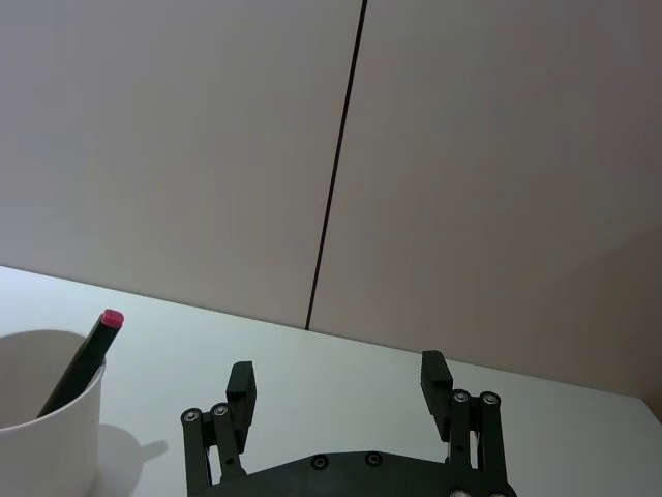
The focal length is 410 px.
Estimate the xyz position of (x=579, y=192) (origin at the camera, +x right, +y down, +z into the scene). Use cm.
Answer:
(24.9, -5.6, 39.9)

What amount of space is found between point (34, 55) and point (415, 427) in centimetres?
54.4

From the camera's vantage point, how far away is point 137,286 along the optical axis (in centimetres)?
52.4

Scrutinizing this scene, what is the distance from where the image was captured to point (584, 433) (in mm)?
453

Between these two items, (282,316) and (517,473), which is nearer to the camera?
(517,473)

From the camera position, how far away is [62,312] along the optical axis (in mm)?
468

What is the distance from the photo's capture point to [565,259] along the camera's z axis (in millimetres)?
434

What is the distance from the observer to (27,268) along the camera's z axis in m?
0.528

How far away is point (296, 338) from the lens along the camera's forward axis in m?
0.499

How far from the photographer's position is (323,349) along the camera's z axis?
0.491 meters

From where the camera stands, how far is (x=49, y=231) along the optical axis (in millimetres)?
505

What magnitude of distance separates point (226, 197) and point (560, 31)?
0.353m

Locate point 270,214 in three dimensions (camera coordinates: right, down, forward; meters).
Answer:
(-0.064, -0.038, 0.457)

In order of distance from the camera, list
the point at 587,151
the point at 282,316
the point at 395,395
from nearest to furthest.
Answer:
the point at 587,151
the point at 395,395
the point at 282,316

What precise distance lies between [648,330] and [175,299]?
0.565m

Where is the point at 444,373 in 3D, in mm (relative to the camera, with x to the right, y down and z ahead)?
(47, 50, 164)

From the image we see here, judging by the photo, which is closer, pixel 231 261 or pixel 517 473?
pixel 517 473

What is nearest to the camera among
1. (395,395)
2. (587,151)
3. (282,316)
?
(587,151)

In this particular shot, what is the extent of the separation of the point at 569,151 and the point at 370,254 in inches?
8.68

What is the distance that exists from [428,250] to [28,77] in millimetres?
461

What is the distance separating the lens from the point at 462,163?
0.403 meters

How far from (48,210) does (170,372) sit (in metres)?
0.257
